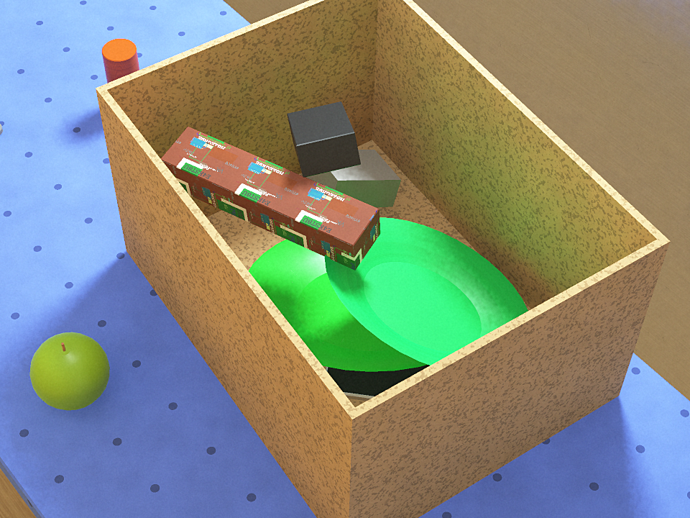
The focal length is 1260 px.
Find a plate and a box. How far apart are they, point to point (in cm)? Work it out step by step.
Plate: pixel (425, 291), depth ~ 112.4 cm
Box: pixel (274, 198), depth ~ 107.5 cm
Offset across the image ~ 15.5 cm
Depth offset = 112.4 - 107.5 = 4.9 cm
Straight-line distance = sqrt(offset across the image**2 + depth offset**2) = sqrt(15.5**2 + 4.9**2) = 16.3 cm
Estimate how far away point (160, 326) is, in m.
1.198
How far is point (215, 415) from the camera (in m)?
1.136
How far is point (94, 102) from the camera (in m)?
1.391
